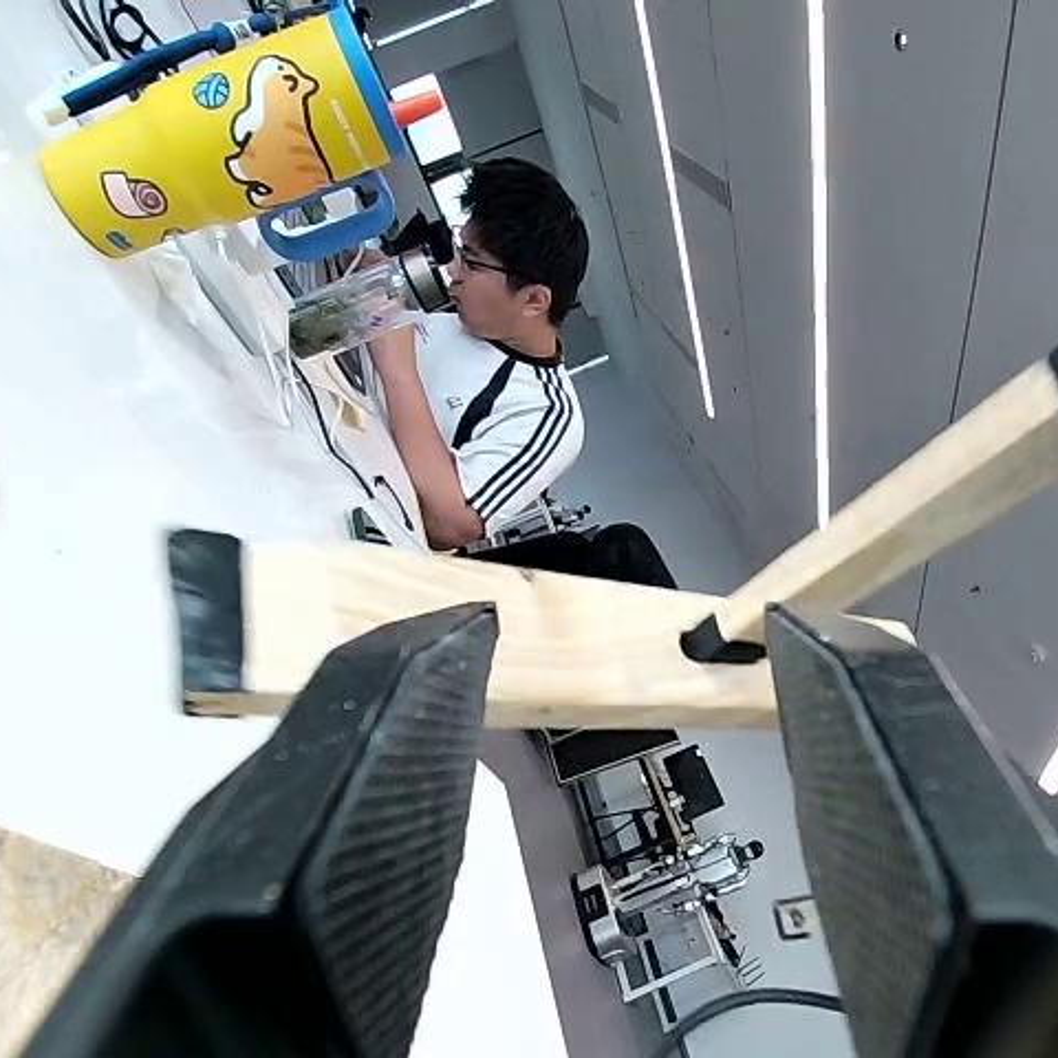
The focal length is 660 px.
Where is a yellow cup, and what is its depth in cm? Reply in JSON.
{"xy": [283, 120], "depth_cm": 41.1}
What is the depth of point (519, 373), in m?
1.181
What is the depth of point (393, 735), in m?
0.064
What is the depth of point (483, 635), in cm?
8.8
